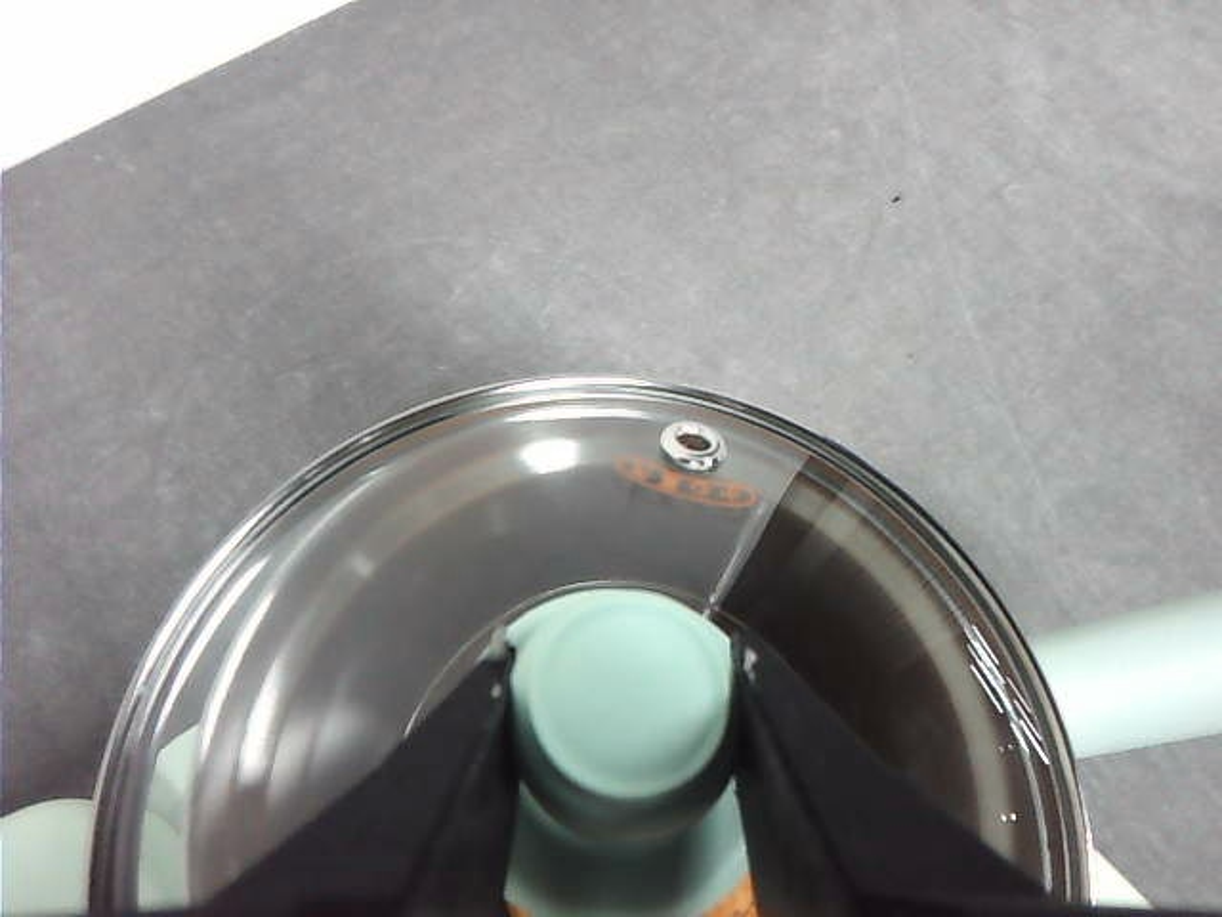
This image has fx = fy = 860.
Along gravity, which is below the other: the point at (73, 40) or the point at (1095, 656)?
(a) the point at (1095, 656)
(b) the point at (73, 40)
(b)
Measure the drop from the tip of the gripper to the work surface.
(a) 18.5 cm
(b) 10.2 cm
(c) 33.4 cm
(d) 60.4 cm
(a)
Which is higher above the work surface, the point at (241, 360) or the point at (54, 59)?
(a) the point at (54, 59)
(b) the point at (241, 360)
(a)
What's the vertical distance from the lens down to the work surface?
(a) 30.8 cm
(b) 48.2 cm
(a)
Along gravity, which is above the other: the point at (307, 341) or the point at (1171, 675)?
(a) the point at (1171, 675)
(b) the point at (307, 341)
(a)
